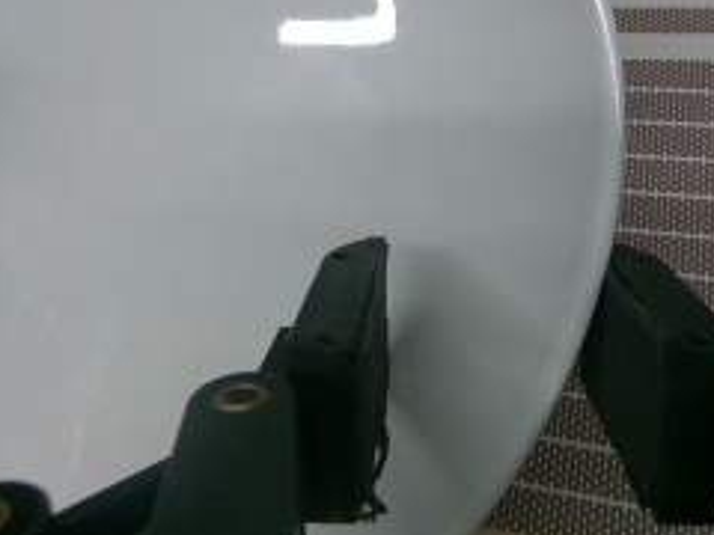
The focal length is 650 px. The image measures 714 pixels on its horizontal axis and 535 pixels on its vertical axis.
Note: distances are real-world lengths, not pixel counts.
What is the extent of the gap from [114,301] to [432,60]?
0.259ft

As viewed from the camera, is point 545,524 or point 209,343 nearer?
point 209,343

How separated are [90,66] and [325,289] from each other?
0.108 m

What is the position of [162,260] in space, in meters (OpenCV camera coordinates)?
(-0.039, -0.002, 0.135)

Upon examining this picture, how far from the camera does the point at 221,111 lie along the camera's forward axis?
0.457 ft

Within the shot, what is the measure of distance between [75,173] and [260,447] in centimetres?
11.3

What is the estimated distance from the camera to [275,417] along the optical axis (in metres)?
0.066

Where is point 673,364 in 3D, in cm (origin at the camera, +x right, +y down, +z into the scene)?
(3.4, 1.1, 6.7)

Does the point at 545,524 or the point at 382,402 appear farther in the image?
the point at 545,524

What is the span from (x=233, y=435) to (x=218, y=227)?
7.2 centimetres

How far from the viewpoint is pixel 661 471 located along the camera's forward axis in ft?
0.232

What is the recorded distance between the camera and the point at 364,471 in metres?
0.076

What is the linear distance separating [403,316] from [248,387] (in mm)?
34

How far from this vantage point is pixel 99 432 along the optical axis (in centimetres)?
12.2

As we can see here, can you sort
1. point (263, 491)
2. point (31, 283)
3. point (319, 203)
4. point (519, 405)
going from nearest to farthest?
1. point (263, 491)
2. point (519, 405)
3. point (319, 203)
4. point (31, 283)

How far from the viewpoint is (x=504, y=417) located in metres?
0.087

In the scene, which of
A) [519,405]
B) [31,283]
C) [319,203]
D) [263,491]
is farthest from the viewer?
[31,283]

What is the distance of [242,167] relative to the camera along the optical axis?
13.2 cm

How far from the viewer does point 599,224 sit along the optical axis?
0.278 feet

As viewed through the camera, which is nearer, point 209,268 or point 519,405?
point 519,405

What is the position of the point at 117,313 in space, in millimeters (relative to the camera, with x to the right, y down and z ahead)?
(-47, 9, 134)

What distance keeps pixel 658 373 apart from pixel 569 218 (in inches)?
1.03

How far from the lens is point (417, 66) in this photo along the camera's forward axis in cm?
11.0
